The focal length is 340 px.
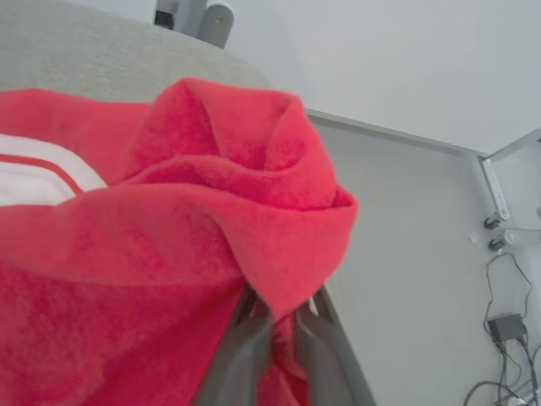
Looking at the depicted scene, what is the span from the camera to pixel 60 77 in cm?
26.5

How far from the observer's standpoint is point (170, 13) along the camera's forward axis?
510mm

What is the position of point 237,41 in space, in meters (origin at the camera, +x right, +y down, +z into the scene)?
(-0.056, -0.278, 0.585)

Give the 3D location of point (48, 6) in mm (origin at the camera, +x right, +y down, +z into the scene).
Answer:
(-195, -173, 297)

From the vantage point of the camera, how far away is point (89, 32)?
302 millimetres

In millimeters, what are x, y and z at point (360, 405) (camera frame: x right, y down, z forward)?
(15, 35, 56)

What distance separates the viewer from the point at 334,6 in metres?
0.559

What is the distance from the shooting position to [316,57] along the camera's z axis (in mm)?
642

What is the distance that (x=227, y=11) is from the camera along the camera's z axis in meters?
0.524

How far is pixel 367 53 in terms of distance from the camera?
65.8cm

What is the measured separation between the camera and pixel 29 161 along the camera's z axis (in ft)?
0.551

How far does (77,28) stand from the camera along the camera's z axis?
0.298m
